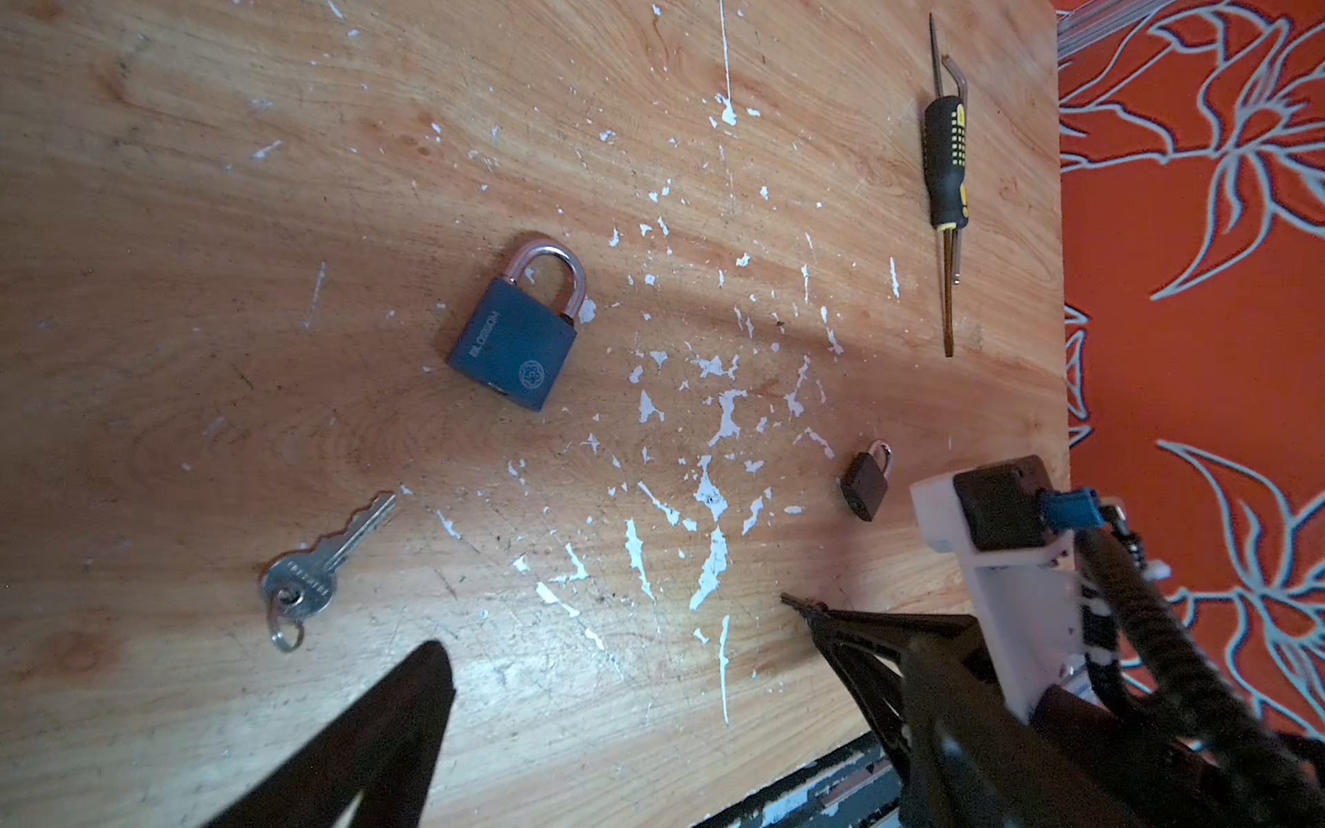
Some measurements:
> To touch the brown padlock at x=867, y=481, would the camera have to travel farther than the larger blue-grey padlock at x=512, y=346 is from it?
Yes.
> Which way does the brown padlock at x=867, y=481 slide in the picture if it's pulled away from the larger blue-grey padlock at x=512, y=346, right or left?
Right.
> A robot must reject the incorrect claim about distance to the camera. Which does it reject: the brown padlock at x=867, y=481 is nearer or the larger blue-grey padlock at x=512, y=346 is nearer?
The brown padlock is nearer.
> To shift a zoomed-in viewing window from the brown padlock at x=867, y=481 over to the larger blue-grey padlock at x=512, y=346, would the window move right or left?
Left.
